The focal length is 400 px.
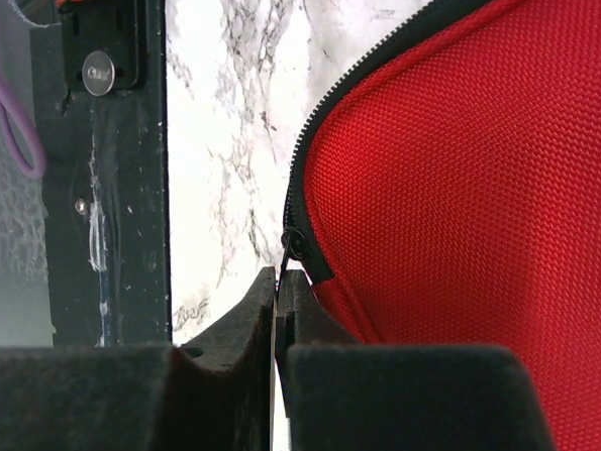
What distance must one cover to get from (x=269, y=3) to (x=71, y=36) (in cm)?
15.5

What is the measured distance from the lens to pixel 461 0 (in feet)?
0.354

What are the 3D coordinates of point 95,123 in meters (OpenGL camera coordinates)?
(-0.151, 0.075, -0.291)

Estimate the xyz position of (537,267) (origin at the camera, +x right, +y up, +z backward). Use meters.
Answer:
(0.067, -0.012, -0.112)

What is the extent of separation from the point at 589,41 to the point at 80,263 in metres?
0.338

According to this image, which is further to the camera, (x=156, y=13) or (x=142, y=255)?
(x=142, y=255)

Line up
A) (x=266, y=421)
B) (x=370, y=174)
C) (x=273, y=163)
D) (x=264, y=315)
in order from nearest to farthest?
1. (x=266, y=421)
2. (x=264, y=315)
3. (x=370, y=174)
4. (x=273, y=163)

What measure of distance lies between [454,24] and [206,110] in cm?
17.9

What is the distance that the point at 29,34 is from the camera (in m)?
0.303

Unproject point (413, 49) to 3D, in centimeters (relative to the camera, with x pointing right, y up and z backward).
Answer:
(3.2, 5.0, -11.2)

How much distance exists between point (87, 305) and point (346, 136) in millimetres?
287

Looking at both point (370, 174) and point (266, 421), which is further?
point (370, 174)

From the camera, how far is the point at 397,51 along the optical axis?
4.52 inches

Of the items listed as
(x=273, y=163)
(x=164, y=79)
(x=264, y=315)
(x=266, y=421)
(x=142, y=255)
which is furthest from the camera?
(x=142, y=255)

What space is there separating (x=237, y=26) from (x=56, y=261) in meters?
0.239

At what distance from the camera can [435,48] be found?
11.0cm

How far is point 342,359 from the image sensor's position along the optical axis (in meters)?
0.034

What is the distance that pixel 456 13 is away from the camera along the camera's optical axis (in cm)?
10.9

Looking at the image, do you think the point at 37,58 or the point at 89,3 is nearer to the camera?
the point at 89,3

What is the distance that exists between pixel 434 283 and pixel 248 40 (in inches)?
7.37

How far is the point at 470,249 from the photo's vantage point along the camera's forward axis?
0.116 meters

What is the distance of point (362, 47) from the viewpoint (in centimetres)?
21.3

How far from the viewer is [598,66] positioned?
0.100m
